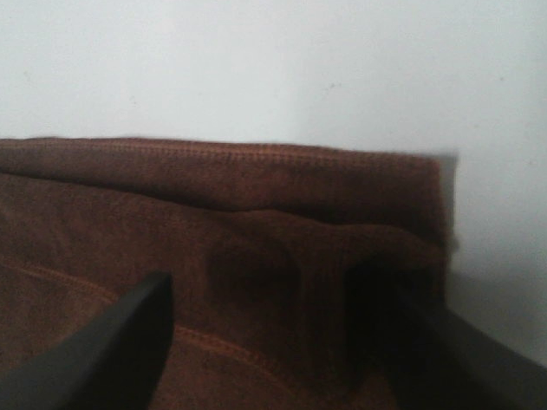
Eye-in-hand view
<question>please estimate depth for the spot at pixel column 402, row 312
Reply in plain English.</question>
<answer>Estimated at 10.2 centimeters.</answer>
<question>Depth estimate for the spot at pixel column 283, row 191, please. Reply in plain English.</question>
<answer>Its depth is about 13.9 centimeters.</answer>
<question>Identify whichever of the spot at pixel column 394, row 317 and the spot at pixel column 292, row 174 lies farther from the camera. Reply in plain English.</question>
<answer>The farther one is the spot at pixel column 292, row 174.</answer>
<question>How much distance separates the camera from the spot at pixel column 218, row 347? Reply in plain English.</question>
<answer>The camera is 15.0 centimeters from the spot at pixel column 218, row 347.</answer>
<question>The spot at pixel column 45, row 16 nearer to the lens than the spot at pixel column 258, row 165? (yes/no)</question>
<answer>No.</answer>
